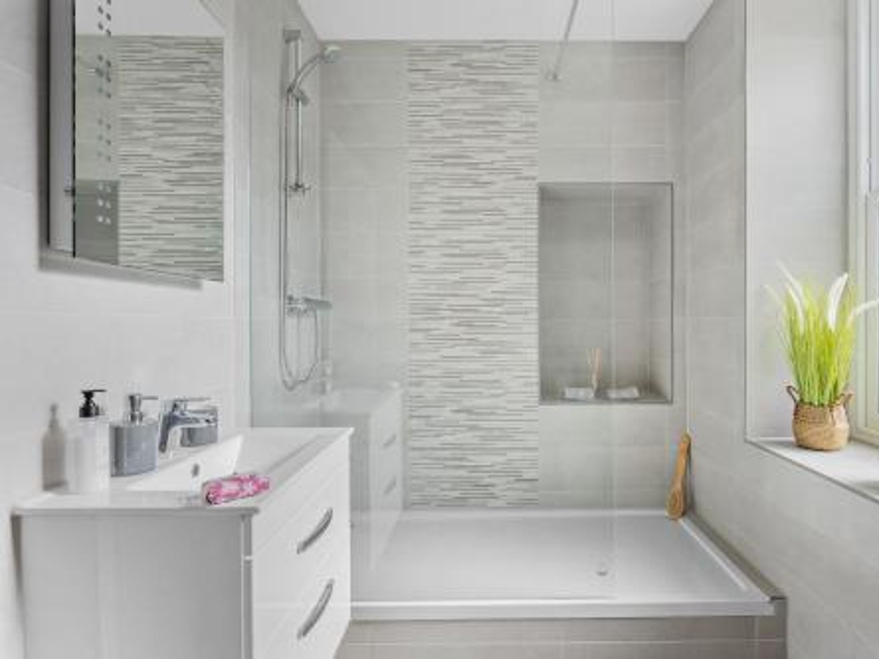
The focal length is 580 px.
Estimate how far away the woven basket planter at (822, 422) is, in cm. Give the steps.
Edge pixels: (795, 388), (796, 445)
Actual span ≈ 18.8 cm
Span in pixels = √((796 − 795)² + (445 − 388)²) = 57 px
Depth = focal length × actual span / span in pixels = 580 × 18.8 / 57 = 191.3 cm
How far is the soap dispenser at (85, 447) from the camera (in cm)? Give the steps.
Edge pixels: (88, 389), (88, 491)
Actual span ≈ 17.3 cm
Span in pixels = 491 − 389 = 102 px
Depth = focal length × actual span / span in pixels = 580 × 17.3 / 102 = 98.4 cm
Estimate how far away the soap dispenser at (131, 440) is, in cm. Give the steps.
Edge pixels: (134, 393), (134, 475)
Actual span ≈ 15.6 cm
Span in pixels = 475 − 393 = 82 px
Depth = focal length × actual span / span in pixels = 580 × 15.6 / 82 = 110.3 cm
